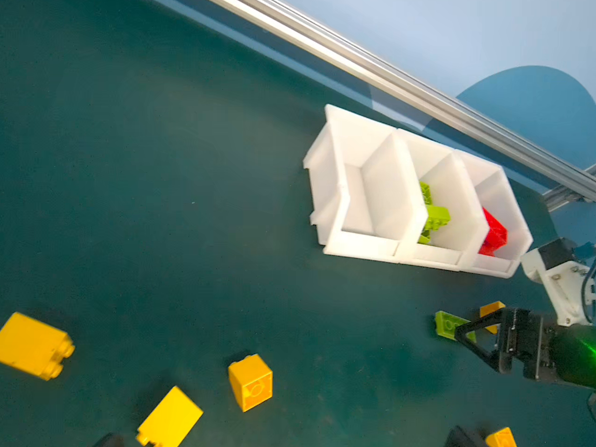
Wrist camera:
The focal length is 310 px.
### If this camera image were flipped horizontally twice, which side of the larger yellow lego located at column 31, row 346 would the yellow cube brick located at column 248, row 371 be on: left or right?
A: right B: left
A: right

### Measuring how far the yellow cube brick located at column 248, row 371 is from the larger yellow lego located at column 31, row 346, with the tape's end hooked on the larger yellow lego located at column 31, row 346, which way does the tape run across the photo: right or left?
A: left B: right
B: right

